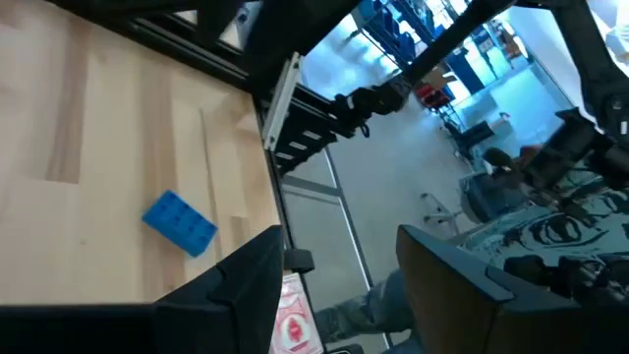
[request] How much further along its pointing direction must the tool tip go to reach the level of the card located at (296, 320)? No need to be exact.
[reply] 18cm.
[request] Would the hand remain short of the brick located at (179, 223) following a 25cm forward move along its axis?
[reply] No.
[request] What would it take, sideways and vertically, for the arm to point at the card located at (296, 320)? No need to be exact.
[reply] 3cm to the left / 21cm down.
[request] Horizontally speaking, is the brick located at (179, 223) right of the tool tip?
[reply] No.
